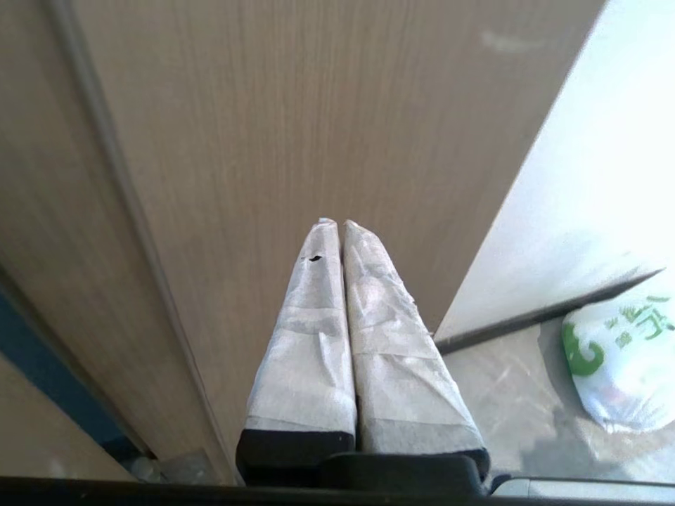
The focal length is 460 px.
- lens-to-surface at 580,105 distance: 49 centimeters
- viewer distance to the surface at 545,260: 76 centimeters
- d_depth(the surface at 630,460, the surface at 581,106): 30 centimeters
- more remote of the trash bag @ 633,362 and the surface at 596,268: the surface at 596,268
